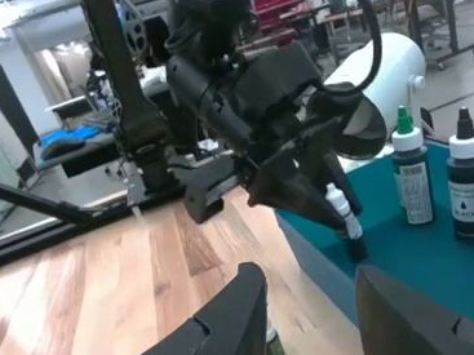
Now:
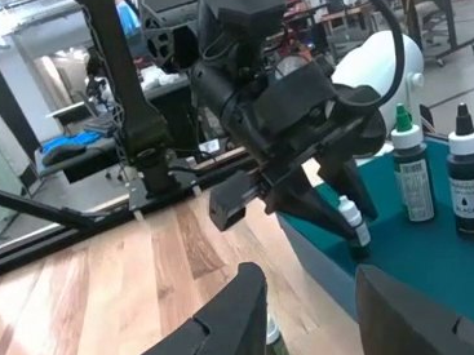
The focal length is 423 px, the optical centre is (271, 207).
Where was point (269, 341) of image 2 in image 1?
[267, 341]
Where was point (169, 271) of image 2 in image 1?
[166, 268]
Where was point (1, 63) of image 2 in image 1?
[1, 56]
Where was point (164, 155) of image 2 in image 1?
[163, 152]
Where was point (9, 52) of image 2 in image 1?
[9, 44]
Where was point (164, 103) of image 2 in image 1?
[164, 100]
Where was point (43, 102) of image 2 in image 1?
[42, 96]
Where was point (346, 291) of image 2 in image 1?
[344, 291]
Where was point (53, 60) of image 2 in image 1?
[54, 53]
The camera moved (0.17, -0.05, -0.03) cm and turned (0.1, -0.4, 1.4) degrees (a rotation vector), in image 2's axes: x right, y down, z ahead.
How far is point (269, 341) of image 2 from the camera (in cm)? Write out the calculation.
Same point in image 1: (267, 341)
Lens distortion: small
Corrected for the turn = (267, 341) rotated by (-0.1, 0.4, -1.4) degrees = (273, 342)
Shift in x = 273 − 269 = 4 px, too small to triangulate
Depth by eye ≈ 31.5 cm
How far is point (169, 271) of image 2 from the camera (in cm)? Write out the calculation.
Same point in image 1: (166, 268)
Lens distortion: small
Corrected for the turn = (166, 268) rotated by (-0.1, 0.4, -1.4) degrees = (171, 271)
Shift in x = 171 − 169 = 2 px, too small to triangulate
Depth by eye ≈ 51.6 cm
